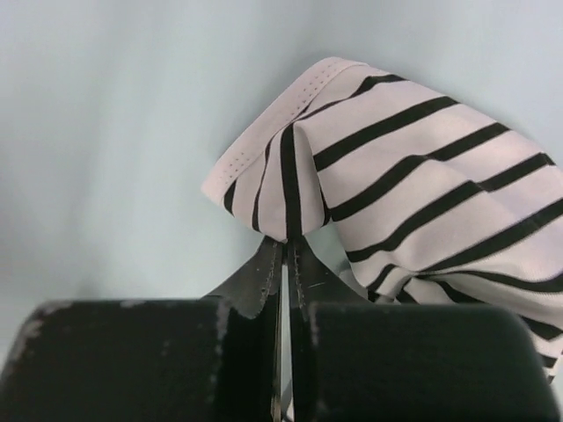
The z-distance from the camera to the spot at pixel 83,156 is 169 millimeters.
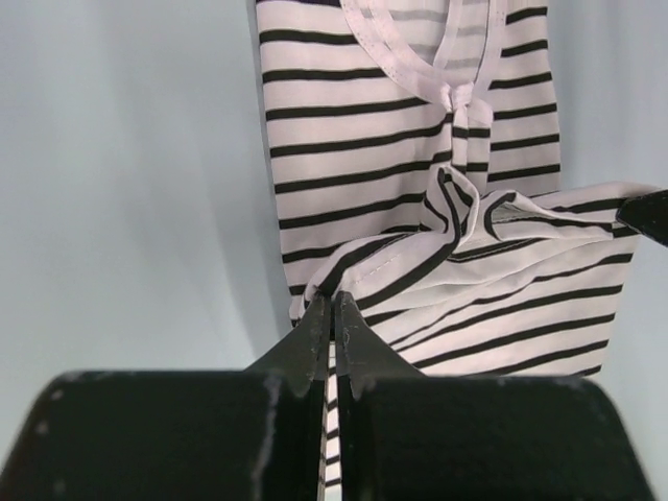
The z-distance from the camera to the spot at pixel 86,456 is 31 millimeters.
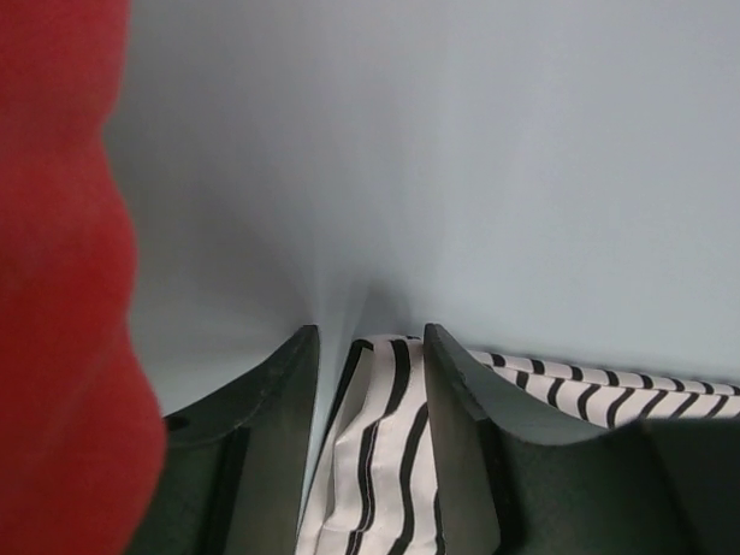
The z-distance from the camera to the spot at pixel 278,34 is 130 millimeters.
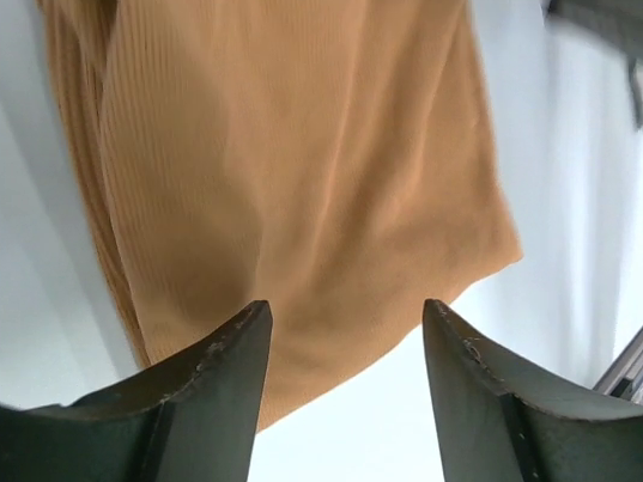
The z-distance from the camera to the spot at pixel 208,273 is 159 millimeters.
